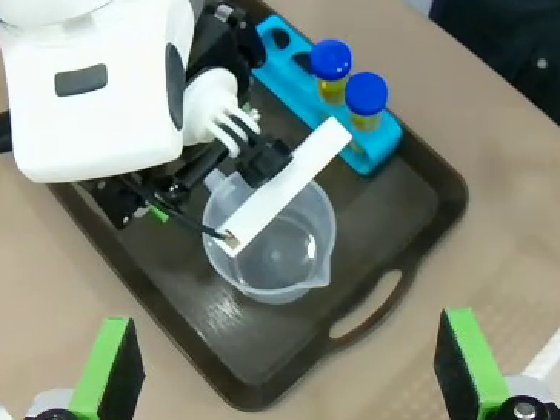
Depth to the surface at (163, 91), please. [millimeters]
189 mm
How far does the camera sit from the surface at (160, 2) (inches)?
7 in
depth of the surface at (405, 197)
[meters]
0.51 m
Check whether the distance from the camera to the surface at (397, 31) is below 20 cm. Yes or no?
no
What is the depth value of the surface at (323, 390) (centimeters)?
47 cm
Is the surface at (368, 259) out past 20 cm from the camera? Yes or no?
yes
